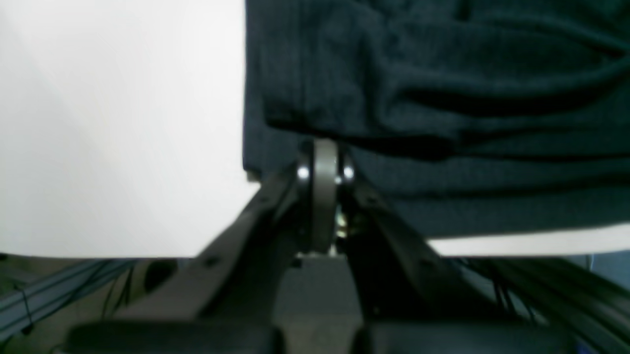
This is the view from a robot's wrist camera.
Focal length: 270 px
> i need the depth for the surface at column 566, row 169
144 millimeters from the camera.
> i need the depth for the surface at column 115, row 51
169 millimeters from the camera.
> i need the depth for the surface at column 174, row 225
176 millimeters from the camera.
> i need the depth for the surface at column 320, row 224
100 millimeters from the camera.
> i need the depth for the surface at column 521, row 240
153 millimeters from the camera.
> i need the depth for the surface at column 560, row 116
143 millimeters from the camera.
